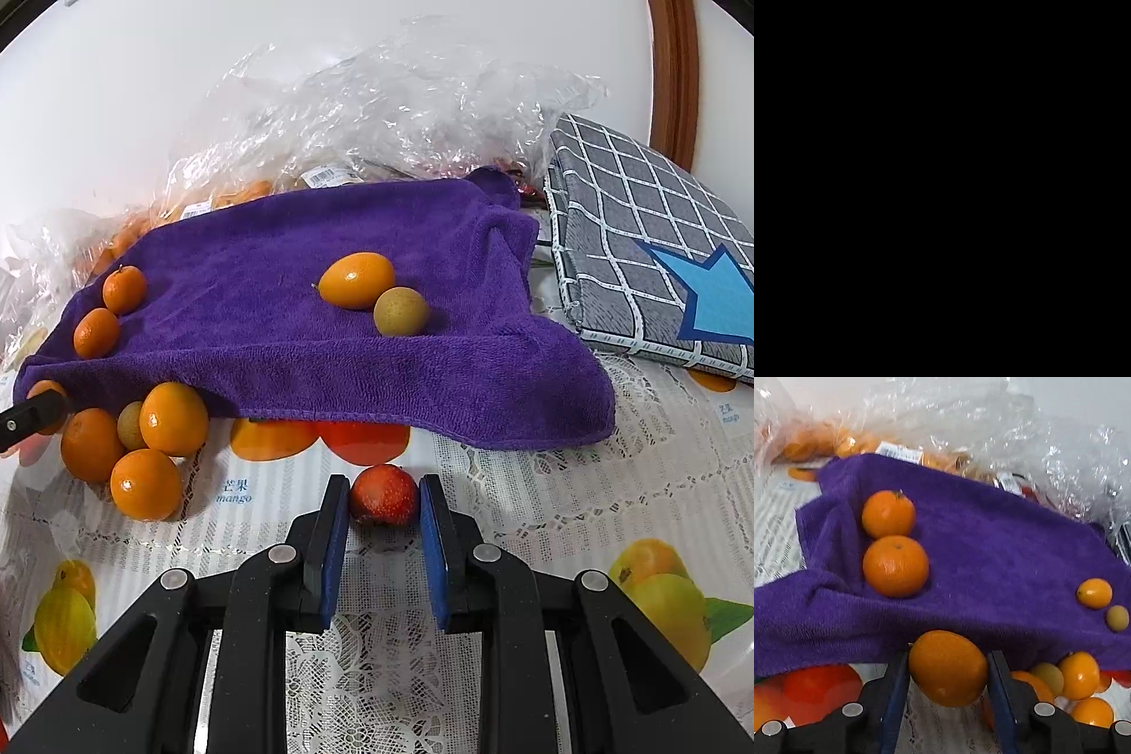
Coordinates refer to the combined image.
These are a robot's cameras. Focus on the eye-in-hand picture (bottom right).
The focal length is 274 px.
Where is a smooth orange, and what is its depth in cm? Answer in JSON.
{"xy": [947, 668], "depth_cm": 10.2}
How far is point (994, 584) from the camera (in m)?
0.224
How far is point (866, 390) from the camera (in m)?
0.300
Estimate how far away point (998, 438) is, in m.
0.360
